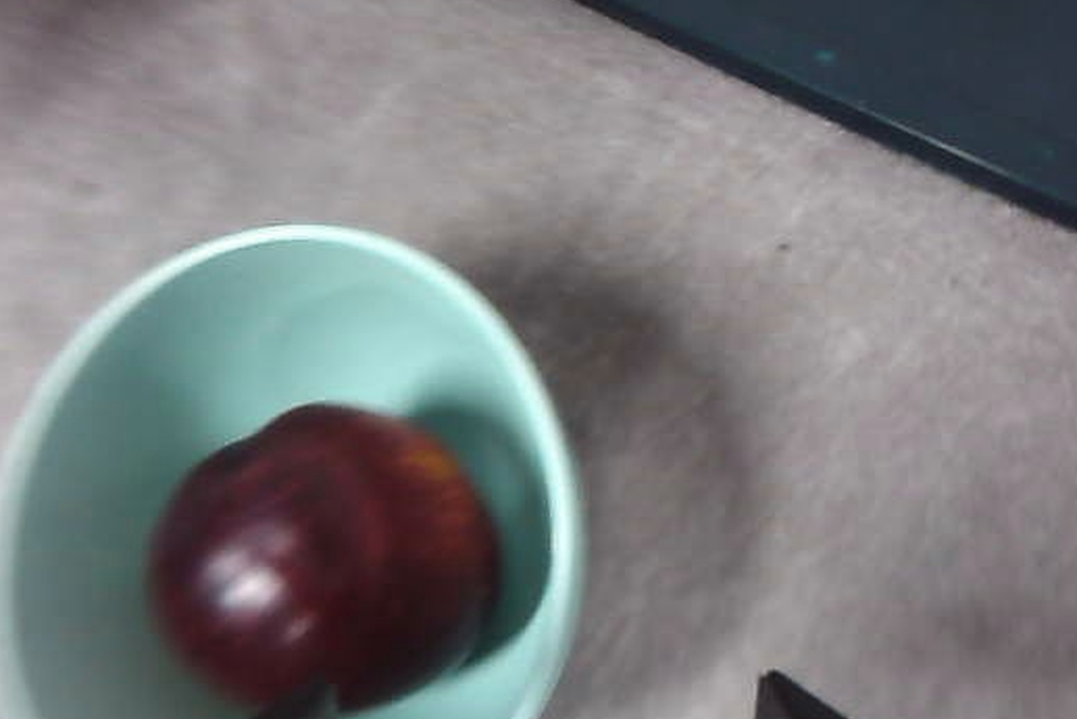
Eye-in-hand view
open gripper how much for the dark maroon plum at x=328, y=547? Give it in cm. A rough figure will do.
I'd estimate 6 cm.
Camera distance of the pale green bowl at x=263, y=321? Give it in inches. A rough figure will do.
Depth: 8 in.
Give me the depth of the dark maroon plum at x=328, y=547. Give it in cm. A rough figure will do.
It's about 16 cm away.
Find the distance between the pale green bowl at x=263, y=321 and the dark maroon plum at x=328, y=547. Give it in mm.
56 mm or so.
